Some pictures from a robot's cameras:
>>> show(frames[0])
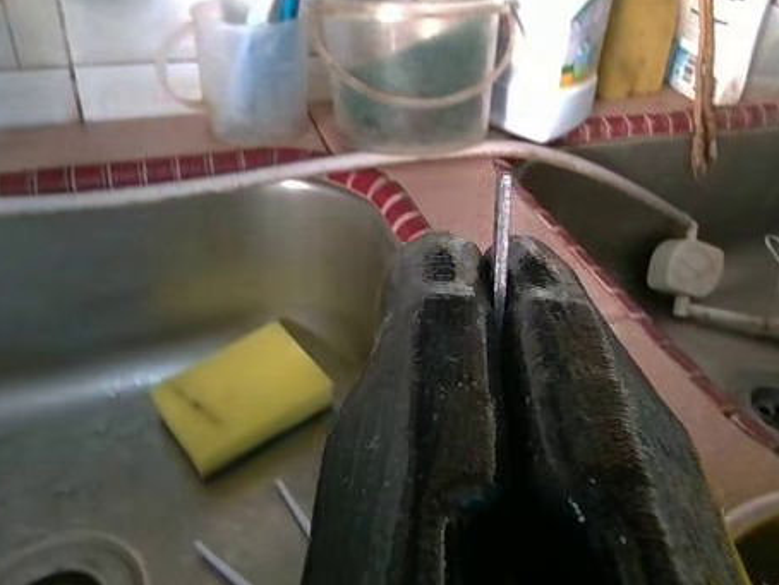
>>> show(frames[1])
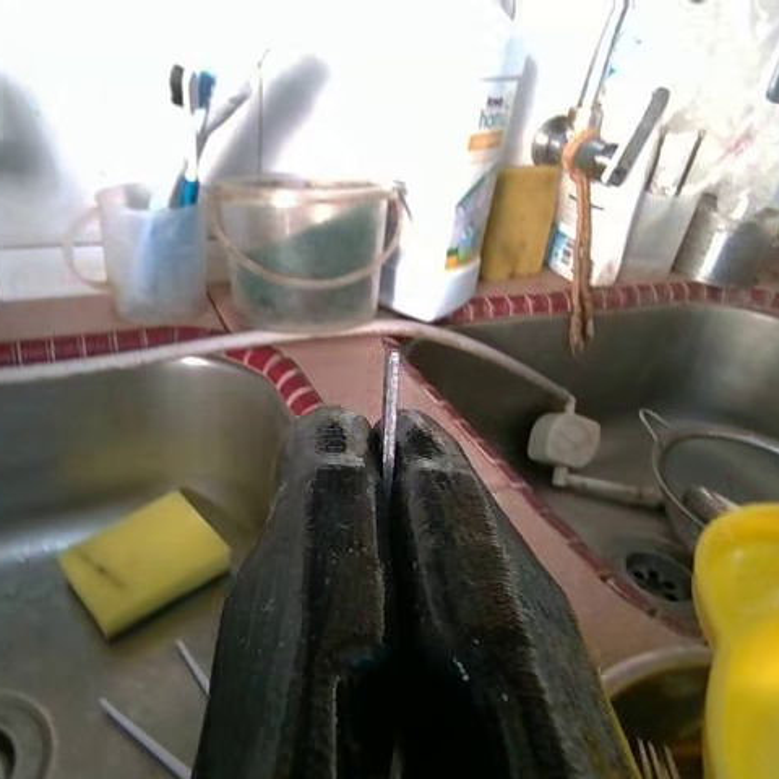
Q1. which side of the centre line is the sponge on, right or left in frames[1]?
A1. left

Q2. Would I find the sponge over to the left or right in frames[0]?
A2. left

